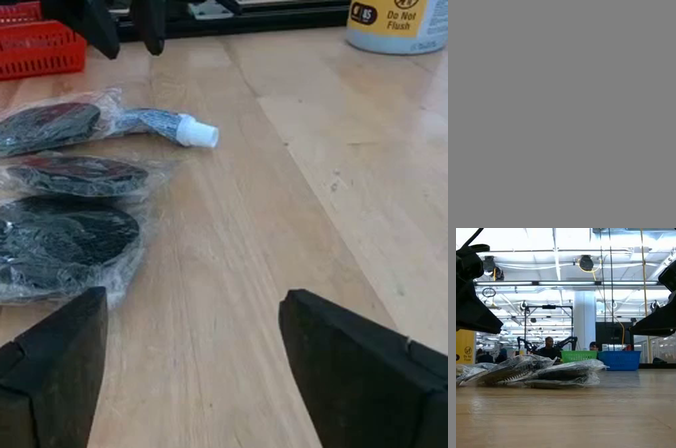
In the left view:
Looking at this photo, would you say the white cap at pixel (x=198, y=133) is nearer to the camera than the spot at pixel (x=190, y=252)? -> No
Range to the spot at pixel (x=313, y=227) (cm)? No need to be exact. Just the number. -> 27
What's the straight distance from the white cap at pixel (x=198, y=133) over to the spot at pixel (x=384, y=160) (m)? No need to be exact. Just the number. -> 0.14
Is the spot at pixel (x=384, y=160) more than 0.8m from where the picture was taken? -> No
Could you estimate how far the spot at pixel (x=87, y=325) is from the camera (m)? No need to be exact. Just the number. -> 0.08
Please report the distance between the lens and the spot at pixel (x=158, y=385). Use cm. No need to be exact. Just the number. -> 18
